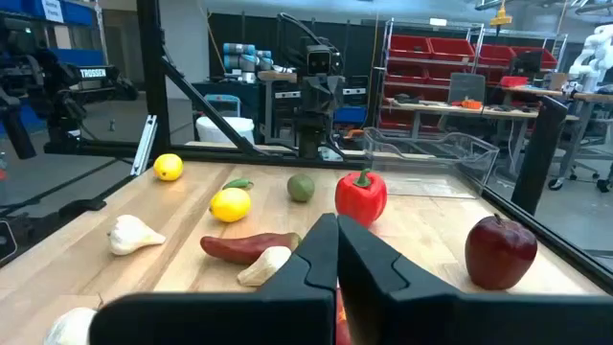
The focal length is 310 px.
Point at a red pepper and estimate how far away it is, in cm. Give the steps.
Pixel: (360, 197)
Edge pixels: (337, 184), (384, 206)
Span in the image = √((384 − 337)² + (206 − 184)²) = 52 px
Actual span ≈ 8.0 cm
Distance = focal length × actual span ÷ span in the image = 310 × 8.0 ÷ 52 = 47.7 cm
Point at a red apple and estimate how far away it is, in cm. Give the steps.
Pixel: (501, 243)
Edge pixels: (481, 287), (514, 221)
Span in the image = √((514 − 481)² + (287 − 221)²) = 74 px
Actual span ≈ 8.6 cm
Distance = focal length × actual span ÷ span in the image = 310 × 8.6 ÷ 74 = 36.0 cm
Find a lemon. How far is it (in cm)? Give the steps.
Pixel: (231, 202)
Edge pixels: (211, 205), (250, 205)
Span in the image = 250 − 211 = 39 px
Actual span ≈ 5.9 cm
Distance = focal length × actual span ÷ span in the image = 310 × 5.9 ÷ 39 = 46.9 cm
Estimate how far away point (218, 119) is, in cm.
73.9
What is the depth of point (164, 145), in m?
0.75
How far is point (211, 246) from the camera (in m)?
0.38
